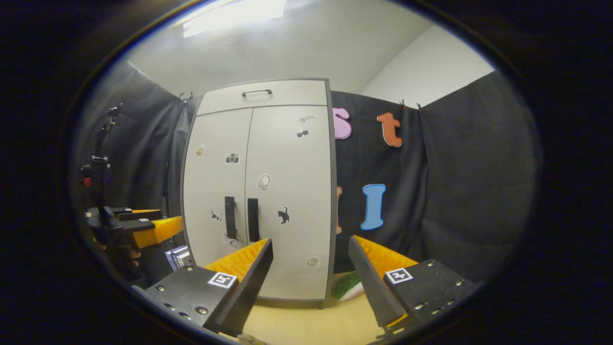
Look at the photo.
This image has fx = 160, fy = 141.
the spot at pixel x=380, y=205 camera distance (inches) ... 33
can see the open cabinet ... no
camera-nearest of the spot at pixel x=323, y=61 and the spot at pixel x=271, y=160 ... spot at pixel x=271, y=160
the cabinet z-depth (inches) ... 17
